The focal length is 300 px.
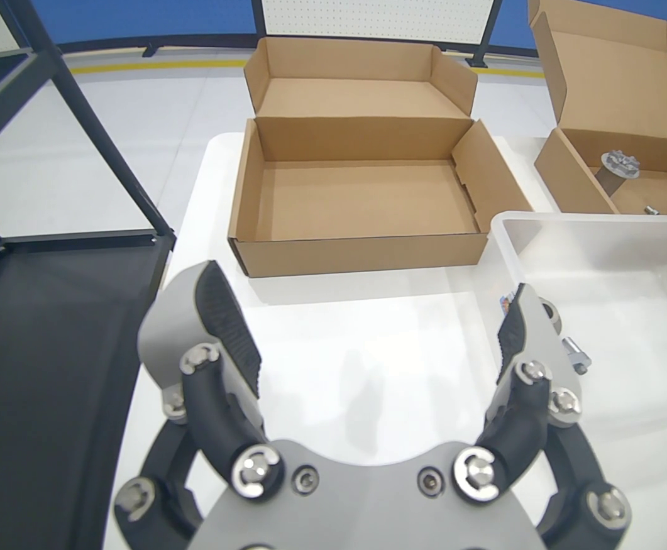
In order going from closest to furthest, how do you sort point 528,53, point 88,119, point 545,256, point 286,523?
point 286,523
point 545,256
point 88,119
point 528,53

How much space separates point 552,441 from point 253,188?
0.37 metres

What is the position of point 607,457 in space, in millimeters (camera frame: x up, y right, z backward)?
(-167, 247, -242)

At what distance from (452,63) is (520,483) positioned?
0.58 metres

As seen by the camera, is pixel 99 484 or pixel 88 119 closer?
pixel 99 484

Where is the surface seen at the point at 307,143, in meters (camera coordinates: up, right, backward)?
(0.185, -0.037, -0.421)

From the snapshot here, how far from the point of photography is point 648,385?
278 mm

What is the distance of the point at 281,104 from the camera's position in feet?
1.46

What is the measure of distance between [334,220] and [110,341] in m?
0.35

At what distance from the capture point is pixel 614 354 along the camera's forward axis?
11.67 inches

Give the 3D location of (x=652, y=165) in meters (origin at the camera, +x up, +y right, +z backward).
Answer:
(0.194, 0.563, -0.462)

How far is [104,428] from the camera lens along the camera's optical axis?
0.36m

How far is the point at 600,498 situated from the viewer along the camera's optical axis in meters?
0.06

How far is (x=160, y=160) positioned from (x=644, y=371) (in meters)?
1.47

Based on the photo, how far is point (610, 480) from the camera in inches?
9.14

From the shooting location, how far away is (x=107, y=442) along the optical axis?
354mm

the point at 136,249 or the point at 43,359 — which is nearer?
the point at 43,359

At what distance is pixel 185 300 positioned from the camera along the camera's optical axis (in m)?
0.09

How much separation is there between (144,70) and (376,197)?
1845 mm

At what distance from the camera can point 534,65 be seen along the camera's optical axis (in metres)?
1.86

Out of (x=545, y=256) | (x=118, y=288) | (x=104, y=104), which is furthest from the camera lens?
(x=104, y=104)

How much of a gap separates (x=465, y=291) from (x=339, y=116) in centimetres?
27.7

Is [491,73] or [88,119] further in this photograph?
[491,73]
